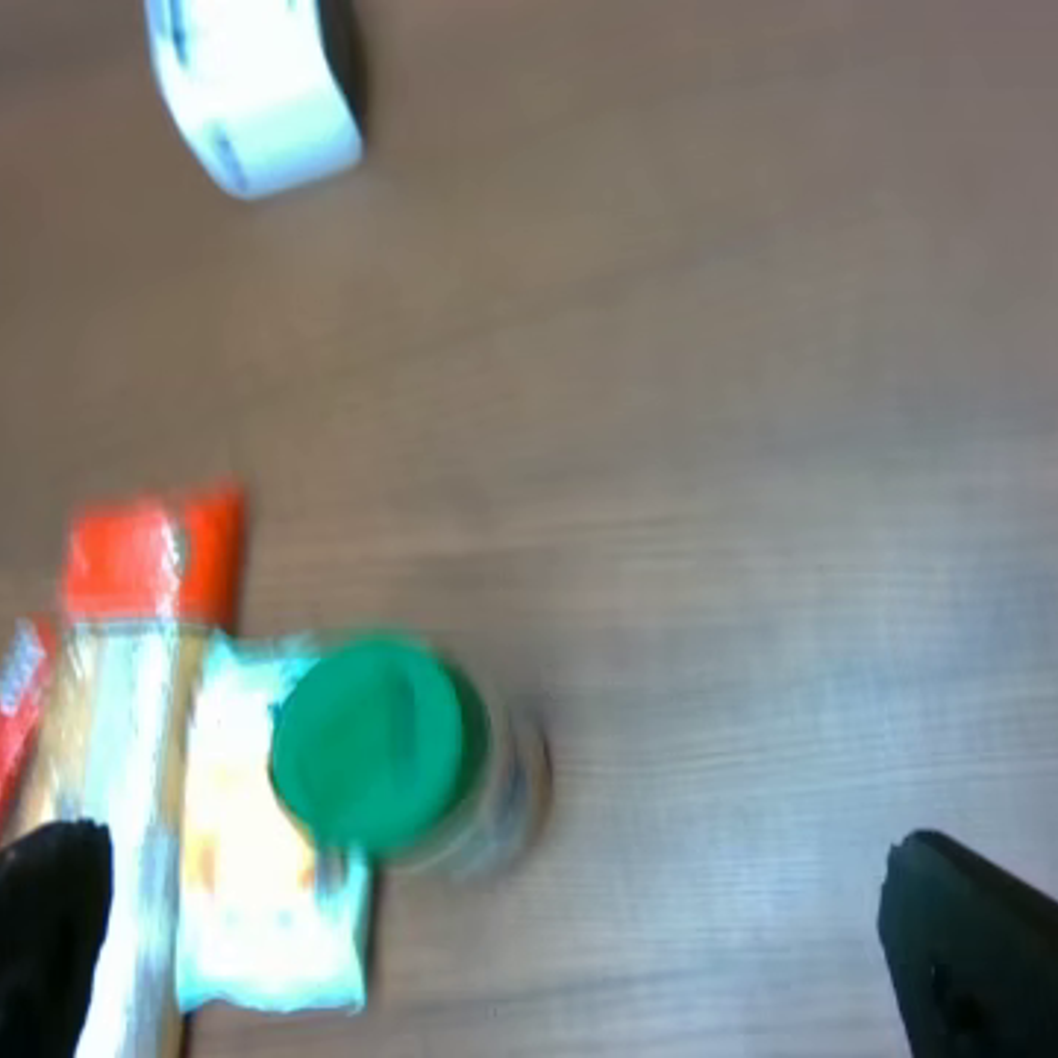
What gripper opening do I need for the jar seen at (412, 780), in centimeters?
5.9 cm
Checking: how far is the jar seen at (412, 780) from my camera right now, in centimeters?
26.9 cm
